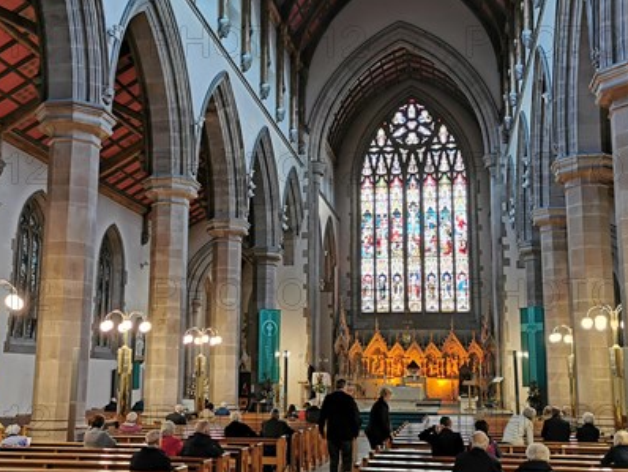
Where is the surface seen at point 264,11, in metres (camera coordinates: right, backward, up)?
(-1.37, -20.52, 6.16)

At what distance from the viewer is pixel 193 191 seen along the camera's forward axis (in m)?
14.3

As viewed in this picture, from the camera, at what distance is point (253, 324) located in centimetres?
2732

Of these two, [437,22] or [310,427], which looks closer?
[310,427]

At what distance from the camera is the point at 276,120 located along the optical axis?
21795mm

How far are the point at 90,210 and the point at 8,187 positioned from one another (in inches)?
274

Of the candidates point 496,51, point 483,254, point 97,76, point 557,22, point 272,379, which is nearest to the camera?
point 97,76

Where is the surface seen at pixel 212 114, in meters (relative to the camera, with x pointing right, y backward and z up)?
(-2.35, -17.17, 2.80)

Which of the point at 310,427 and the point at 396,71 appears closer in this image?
the point at 310,427

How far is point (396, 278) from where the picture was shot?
30.8 m

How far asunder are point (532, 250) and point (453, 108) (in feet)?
42.6

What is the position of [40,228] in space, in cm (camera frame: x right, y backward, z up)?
(-663, -1789, 19)

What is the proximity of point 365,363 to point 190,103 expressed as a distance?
1641 cm

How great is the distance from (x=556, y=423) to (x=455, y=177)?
22.5 metres

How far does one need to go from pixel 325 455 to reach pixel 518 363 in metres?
8.22

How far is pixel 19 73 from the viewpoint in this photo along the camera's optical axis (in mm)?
15057

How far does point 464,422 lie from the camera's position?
17789 millimetres

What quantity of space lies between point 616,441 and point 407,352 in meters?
21.7

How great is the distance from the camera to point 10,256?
16.3 metres

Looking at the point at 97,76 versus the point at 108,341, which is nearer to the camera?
the point at 97,76

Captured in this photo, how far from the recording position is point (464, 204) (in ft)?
102

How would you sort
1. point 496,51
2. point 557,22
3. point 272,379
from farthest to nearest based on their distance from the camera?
point 496,51 → point 272,379 → point 557,22

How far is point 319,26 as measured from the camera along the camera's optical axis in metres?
25.3
